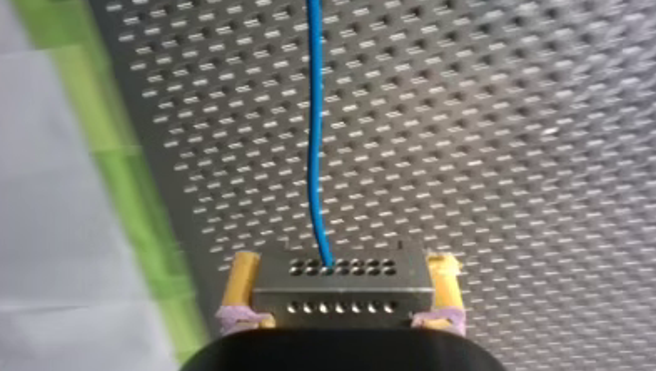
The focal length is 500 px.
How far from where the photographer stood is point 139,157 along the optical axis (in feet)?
1.294

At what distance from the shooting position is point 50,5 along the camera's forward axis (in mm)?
345

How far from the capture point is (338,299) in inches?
4.40

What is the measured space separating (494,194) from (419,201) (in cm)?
5.6

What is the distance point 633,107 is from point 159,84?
0.323 m

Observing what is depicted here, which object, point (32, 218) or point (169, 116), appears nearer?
point (169, 116)

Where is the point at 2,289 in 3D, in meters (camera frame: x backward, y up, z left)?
(-0.506, -0.104, 0.324)

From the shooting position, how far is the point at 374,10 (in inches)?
12.61

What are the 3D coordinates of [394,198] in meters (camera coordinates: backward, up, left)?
(-0.385, -0.010, -0.051)

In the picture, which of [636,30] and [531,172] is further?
[531,172]

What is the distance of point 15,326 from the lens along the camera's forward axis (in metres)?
0.531

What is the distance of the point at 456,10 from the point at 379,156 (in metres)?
0.110

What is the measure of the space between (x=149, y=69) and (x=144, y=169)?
0.082 metres

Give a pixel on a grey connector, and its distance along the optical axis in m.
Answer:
(341, 294), 0.111 m

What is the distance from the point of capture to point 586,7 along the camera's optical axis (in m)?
0.304

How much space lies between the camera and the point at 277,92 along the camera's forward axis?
35.4cm

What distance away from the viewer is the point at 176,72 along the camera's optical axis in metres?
0.357
